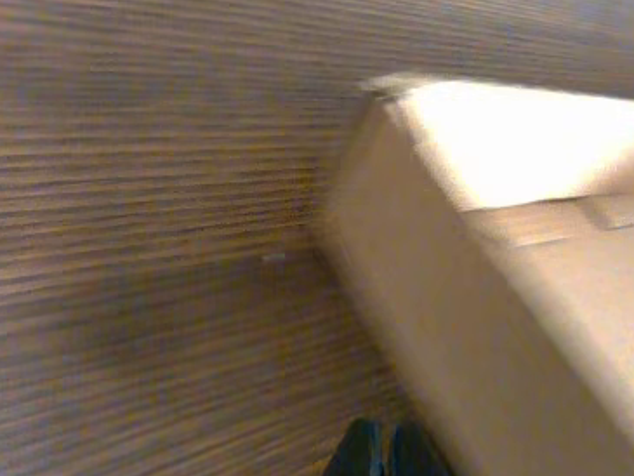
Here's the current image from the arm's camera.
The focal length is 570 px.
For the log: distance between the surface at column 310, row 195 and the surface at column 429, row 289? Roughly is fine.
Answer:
Straight line: 2 inches.
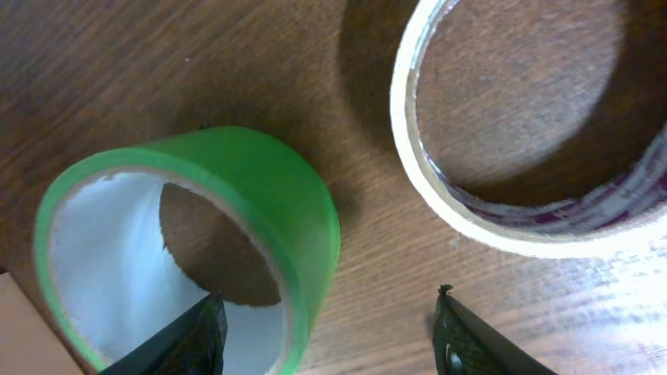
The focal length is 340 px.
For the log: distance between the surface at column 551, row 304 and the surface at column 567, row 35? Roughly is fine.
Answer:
Straight line: 4 inches.
